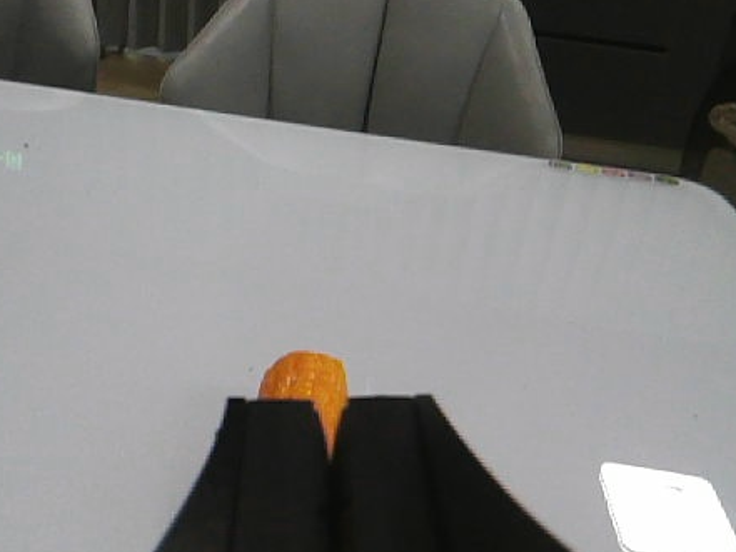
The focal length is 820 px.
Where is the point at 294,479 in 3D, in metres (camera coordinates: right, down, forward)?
(-0.009, 0.024, 0.098)

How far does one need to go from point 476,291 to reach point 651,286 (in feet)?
0.495

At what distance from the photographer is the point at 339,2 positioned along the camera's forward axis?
1.034 m

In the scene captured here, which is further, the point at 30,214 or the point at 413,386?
the point at 30,214

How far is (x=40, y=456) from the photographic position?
14.84 inches

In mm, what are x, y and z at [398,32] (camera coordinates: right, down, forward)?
(38, -310, 1039)

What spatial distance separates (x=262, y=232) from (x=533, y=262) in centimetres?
21.4

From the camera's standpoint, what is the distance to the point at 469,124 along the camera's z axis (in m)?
1.008

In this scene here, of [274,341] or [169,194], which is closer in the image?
[274,341]

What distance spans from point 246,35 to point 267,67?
4.8 cm

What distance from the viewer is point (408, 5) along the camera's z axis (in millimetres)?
1037

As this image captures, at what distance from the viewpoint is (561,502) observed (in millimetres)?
410

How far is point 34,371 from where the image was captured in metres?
0.433

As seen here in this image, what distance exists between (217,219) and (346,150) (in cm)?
23.3

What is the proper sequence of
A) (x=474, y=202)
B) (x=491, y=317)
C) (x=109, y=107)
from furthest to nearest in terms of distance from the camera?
(x=109, y=107), (x=474, y=202), (x=491, y=317)

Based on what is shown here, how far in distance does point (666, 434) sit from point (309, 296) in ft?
0.761

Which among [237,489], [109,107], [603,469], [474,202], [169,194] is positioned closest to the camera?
[237,489]

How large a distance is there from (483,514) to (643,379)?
18.36 inches

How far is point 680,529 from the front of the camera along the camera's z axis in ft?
1.340

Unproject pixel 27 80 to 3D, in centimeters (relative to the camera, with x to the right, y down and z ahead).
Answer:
(-46.8, -26.8, 109.8)

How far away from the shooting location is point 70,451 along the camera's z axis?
0.384m

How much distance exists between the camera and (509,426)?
45.9 cm
